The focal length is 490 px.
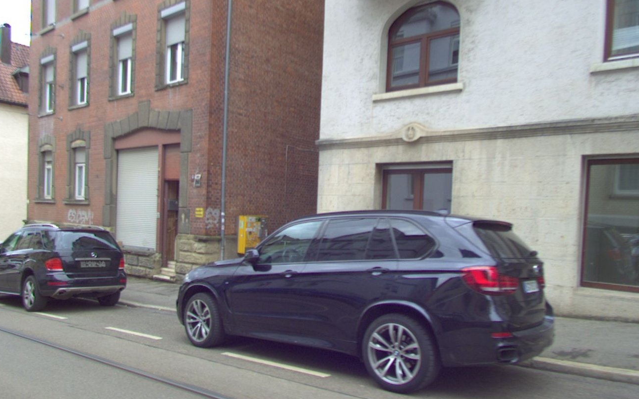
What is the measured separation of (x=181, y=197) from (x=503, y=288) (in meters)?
11.6

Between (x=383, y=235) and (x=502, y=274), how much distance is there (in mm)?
2361

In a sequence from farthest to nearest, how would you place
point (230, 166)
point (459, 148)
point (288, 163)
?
point (288, 163), point (230, 166), point (459, 148)

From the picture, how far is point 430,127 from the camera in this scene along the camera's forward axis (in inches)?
355

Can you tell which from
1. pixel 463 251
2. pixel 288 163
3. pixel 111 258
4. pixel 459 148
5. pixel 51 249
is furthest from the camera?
pixel 288 163

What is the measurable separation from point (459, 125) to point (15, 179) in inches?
1138

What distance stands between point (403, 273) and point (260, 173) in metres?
9.97

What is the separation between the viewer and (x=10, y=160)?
94.0 ft

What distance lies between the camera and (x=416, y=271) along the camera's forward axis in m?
4.60

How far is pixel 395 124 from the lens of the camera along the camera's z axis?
9.48 m

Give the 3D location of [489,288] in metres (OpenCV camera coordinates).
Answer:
(1.42, 0.74, 4.27)

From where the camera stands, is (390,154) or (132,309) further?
(132,309)

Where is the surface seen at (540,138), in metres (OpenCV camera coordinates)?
(3.36, -0.89, 7.93)

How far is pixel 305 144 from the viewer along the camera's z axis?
52.1 ft

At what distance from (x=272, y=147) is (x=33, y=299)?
759 cm

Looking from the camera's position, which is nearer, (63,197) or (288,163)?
(288,163)

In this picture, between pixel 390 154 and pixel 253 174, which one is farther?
pixel 253 174

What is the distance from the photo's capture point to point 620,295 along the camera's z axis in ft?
23.7

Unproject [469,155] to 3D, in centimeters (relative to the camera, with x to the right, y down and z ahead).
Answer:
(250, -71, 860)

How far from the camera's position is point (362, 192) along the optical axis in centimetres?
981

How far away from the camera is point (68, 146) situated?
680 inches

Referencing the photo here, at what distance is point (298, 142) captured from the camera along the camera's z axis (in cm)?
1561

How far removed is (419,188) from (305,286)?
6793 mm
